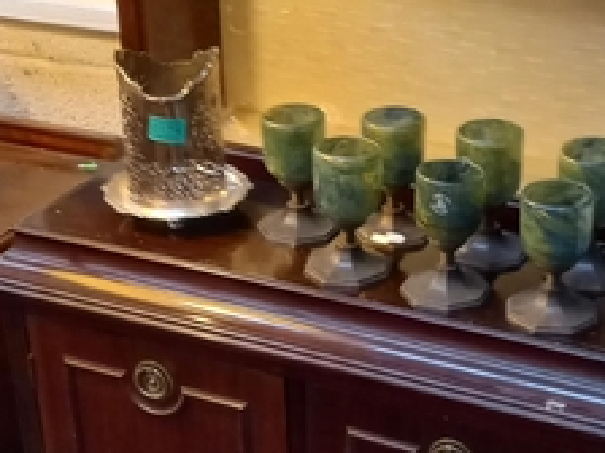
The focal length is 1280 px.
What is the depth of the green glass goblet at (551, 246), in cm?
113.4
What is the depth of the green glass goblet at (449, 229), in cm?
117.1
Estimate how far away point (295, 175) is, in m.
1.295
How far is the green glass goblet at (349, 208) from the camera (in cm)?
121.6
